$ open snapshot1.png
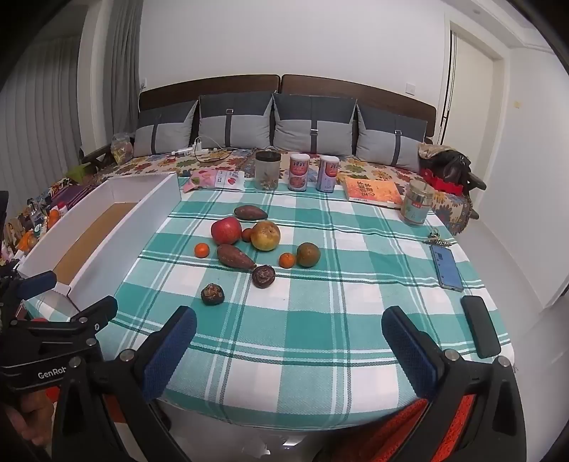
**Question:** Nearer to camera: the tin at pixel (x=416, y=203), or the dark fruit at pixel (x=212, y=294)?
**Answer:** That would be the dark fruit.

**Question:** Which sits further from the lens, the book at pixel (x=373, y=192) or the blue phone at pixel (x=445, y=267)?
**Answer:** The book is deeper.

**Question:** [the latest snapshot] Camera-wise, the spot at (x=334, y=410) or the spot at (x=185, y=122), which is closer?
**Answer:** It looks like the spot at (x=334, y=410) is nearer.

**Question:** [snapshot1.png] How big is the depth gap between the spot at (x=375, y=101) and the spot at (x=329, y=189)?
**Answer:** My estimate is 57.0 centimetres.

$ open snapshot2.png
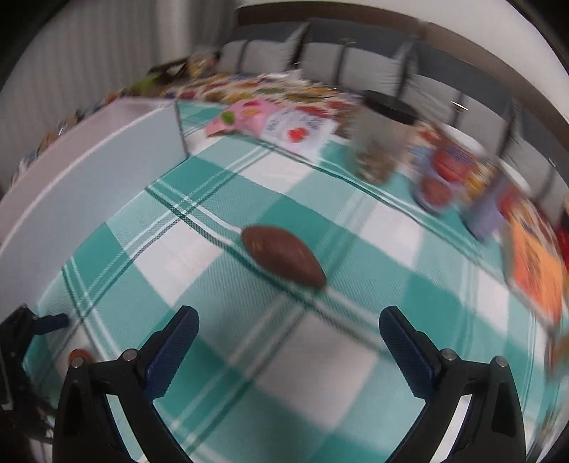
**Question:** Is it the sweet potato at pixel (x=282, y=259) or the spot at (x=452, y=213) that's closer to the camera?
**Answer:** Closer: the sweet potato at pixel (x=282, y=259)

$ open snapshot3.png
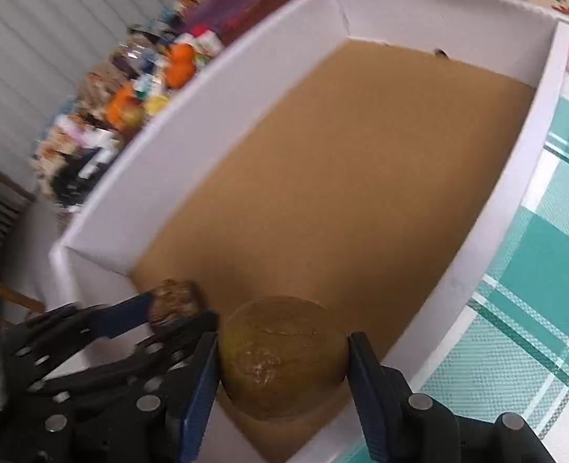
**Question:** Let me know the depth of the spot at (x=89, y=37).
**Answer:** Close to 191.4 centimetres.

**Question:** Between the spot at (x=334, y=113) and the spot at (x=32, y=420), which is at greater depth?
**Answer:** The spot at (x=334, y=113) is the farther one.

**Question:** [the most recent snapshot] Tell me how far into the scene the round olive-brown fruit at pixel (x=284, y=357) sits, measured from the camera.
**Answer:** It's roughly 9.3 centimetres from the lens.

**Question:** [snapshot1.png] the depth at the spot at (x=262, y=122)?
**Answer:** Looks like 132.9 centimetres.

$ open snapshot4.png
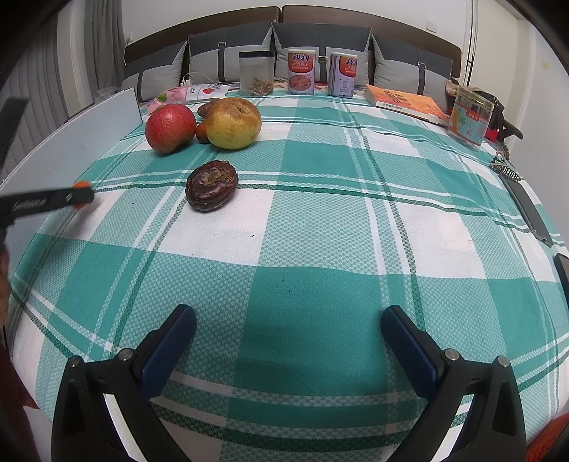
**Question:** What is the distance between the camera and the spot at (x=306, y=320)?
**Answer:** Maybe 10.8 centimetres.

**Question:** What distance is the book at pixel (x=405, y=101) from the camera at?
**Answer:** About 39.5 centimetres.

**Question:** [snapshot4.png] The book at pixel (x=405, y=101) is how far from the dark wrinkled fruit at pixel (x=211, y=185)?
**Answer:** Around 52.4 centimetres.

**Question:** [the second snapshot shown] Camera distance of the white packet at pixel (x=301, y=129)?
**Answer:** That's 31.3 centimetres.

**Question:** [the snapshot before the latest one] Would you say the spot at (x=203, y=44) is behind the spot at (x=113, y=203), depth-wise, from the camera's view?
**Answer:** yes

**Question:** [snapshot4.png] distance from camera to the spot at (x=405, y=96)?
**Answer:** The depth is 41.7 centimetres.

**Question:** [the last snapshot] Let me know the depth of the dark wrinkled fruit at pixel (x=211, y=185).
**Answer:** It's about 15.2 centimetres away.

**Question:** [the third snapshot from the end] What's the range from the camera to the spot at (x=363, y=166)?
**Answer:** That's 29.3 centimetres.

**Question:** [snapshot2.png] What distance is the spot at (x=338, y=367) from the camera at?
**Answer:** Approximately 15.1 centimetres.

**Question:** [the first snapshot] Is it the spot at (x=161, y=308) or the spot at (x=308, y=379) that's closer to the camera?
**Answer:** Going with the spot at (x=308, y=379).

